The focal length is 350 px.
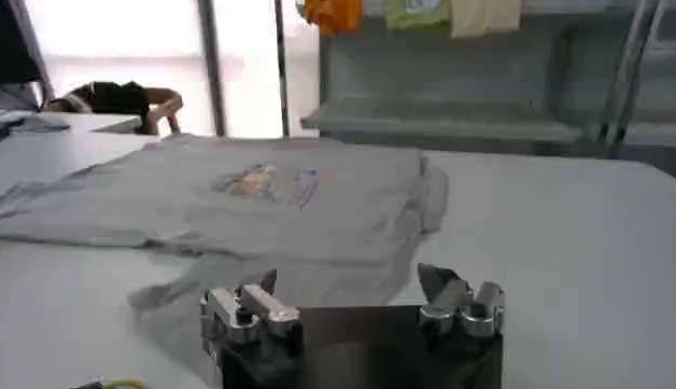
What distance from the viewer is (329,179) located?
1.756 ft

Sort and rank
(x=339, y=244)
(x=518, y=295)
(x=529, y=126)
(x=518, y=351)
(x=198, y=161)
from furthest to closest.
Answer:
(x=529, y=126), (x=198, y=161), (x=339, y=244), (x=518, y=295), (x=518, y=351)

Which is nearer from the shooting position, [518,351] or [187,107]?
[518,351]

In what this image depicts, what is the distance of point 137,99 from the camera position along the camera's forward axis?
1876 millimetres

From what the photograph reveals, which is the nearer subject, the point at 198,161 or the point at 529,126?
the point at 198,161

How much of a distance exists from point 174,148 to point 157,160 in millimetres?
73

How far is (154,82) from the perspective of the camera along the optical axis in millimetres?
2085

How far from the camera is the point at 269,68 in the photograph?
1868 mm

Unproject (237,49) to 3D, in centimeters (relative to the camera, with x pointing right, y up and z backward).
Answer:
(-53.7, 77.3, -187.9)

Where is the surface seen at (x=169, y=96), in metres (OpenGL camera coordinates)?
(-0.909, 0.527, -1.895)

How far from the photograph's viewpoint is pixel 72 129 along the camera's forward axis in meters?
0.879

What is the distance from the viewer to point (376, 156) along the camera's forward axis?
0.634 m

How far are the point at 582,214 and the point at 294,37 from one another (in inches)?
64.98

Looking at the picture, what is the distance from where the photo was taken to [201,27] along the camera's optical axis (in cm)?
186.6

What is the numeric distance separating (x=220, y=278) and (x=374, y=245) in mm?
155

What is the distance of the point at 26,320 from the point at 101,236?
0.371ft

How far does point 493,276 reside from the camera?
321 millimetres

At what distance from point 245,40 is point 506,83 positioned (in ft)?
4.245

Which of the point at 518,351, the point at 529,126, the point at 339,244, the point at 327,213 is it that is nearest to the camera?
the point at 518,351

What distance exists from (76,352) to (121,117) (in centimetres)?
95.6

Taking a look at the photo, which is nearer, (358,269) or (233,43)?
(358,269)

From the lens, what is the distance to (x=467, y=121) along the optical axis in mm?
1184

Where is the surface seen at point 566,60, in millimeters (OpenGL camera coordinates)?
(843, 491, -1283)
